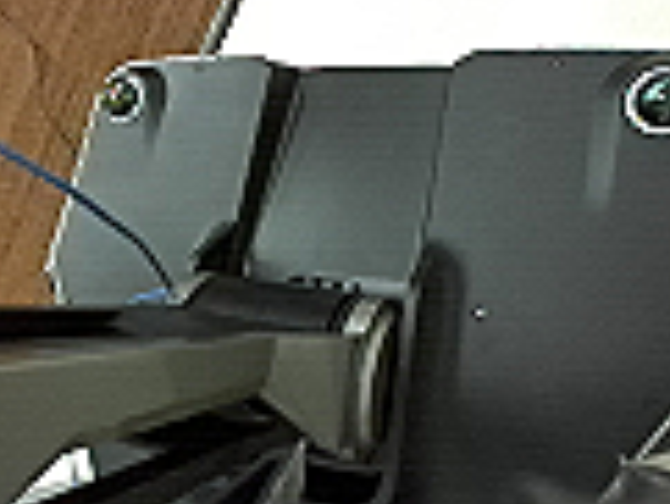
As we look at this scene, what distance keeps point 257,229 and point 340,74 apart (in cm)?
18.6

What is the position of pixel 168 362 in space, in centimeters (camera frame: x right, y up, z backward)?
(-6.7, -4.5, -21.2)

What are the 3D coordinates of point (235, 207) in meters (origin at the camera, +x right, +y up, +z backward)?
(-0.097, 0.044, -0.510)

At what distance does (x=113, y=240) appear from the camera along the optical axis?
0.550 meters

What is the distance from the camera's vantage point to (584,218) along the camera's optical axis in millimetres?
376

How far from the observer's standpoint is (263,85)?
0.531m

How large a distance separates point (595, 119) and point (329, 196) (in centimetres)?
24.8

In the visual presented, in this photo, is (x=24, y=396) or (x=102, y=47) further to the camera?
(x=102, y=47)

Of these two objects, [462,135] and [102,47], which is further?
[102,47]

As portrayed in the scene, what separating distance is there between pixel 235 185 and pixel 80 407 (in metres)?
0.352

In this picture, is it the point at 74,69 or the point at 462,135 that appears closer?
the point at 462,135

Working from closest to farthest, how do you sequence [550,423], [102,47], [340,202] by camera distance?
[550,423] → [340,202] → [102,47]

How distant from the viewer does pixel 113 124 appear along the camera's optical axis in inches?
23.30

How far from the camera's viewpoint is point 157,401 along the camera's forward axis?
0.685 ft

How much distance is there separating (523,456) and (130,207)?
45.5 cm

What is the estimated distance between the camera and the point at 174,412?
8.54 inches

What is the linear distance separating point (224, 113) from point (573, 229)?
367 millimetres

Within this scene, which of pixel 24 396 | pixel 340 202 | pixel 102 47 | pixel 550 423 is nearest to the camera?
pixel 24 396

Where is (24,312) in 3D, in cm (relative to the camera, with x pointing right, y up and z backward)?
(-13.4, -2.7, -23.3)

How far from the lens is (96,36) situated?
98.4 centimetres

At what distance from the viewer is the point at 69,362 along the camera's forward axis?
7.15 inches

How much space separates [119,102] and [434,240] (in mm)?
405

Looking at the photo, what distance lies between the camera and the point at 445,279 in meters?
0.398
